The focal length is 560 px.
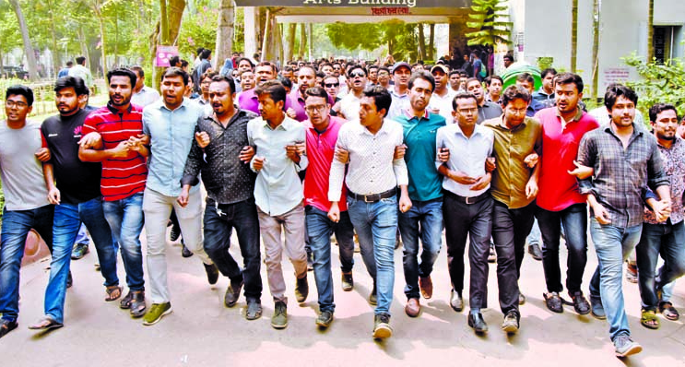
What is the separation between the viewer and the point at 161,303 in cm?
478

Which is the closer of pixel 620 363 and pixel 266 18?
pixel 620 363

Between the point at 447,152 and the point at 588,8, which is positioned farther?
the point at 588,8

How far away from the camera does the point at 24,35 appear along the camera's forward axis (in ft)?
112

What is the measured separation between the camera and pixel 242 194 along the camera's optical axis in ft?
15.2

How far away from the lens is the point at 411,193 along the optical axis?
4.68m

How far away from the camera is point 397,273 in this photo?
5.83 meters

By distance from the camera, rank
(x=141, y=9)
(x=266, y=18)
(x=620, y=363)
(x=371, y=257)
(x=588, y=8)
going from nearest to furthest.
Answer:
(x=620, y=363), (x=371, y=257), (x=588, y=8), (x=266, y=18), (x=141, y=9)

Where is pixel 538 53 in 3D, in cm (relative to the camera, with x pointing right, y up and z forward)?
(526, 347, 1507)

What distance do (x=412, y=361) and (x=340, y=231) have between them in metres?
1.28

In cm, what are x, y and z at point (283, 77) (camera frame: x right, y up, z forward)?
(-78, 140, 745)

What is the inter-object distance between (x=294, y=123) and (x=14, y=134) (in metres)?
2.32

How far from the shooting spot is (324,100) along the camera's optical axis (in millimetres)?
4520

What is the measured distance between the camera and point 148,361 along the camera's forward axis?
13.4ft

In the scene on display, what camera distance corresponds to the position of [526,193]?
4448 millimetres

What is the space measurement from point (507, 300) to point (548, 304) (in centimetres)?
67

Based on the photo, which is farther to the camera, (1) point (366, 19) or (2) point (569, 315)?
(1) point (366, 19)

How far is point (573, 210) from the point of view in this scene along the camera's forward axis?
457 cm

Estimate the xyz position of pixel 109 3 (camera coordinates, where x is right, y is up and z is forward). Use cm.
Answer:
(-1179, 911, 2846)

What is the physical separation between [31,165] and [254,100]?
2392mm

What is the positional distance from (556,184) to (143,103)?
191 inches

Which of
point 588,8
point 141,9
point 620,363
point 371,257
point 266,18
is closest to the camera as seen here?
point 620,363

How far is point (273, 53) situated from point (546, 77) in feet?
50.7
